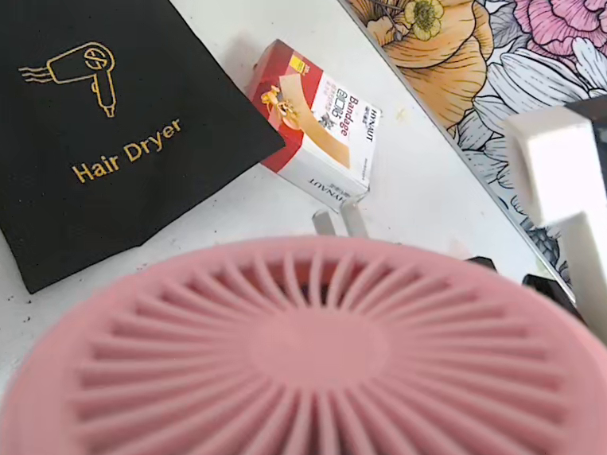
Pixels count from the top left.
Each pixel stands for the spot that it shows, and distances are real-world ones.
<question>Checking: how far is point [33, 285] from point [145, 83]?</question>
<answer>17.5 cm.</answer>
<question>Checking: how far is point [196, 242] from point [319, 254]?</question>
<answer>35.0 cm.</answer>
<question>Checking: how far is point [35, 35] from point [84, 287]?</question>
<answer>19.3 cm.</answer>
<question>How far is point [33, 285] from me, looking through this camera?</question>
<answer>35.3 cm.</answer>
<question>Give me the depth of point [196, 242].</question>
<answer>43.1 cm.</answer>
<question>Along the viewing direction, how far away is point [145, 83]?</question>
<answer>44.3 cm.</answer>
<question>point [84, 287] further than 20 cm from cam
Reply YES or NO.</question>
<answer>YES.</answer>
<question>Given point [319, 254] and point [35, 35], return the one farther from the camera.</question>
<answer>Point [35, 35].</answer>
